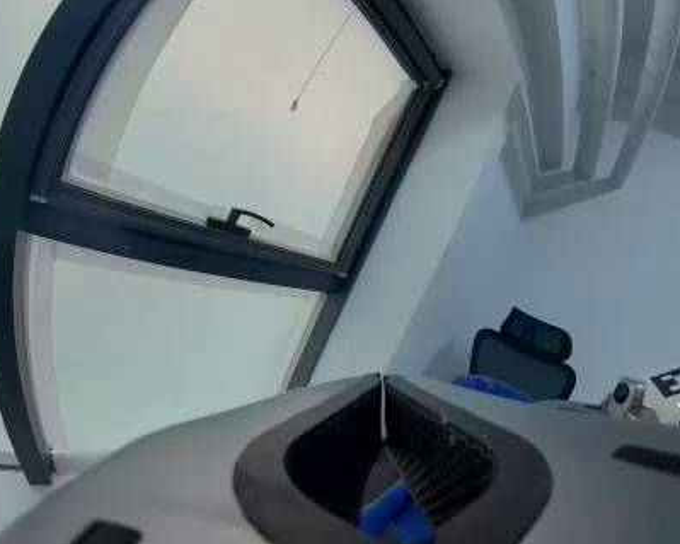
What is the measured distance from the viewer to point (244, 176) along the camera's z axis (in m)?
0.620

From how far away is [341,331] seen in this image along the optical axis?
0.913 metres

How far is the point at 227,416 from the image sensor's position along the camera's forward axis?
0.244 feet

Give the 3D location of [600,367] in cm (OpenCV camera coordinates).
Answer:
(145.3, 60.0, 99.4)

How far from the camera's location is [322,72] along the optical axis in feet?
1.963

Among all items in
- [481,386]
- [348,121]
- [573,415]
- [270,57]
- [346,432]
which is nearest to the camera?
[573,415]

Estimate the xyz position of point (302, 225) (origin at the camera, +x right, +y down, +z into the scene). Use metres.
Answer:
(-0.119, -0.143, 0.800)

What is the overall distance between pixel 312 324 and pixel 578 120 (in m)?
1.596

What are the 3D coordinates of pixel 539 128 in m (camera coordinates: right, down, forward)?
(1.061, -0.771, 1.007)

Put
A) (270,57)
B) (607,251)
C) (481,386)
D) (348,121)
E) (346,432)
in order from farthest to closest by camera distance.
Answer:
(607,251)
(348,121)
(270,57)
(481,386)
(346,432)

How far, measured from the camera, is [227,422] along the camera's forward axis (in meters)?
0.072

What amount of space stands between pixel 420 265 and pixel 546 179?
4.619 feet

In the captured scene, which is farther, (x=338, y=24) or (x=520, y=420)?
(x=338, y=24)

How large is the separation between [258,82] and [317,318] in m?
0.787

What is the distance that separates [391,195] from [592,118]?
111.0 cm

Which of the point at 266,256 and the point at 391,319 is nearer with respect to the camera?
the point at 266,256

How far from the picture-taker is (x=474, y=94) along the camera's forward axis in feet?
2.261

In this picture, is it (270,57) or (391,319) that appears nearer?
(270,57)

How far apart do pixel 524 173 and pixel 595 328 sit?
1028 millimetres

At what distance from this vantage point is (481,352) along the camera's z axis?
3.198 ft

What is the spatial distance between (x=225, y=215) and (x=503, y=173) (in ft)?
3.822

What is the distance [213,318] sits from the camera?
0.732m

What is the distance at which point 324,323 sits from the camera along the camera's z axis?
96.1 centimetres
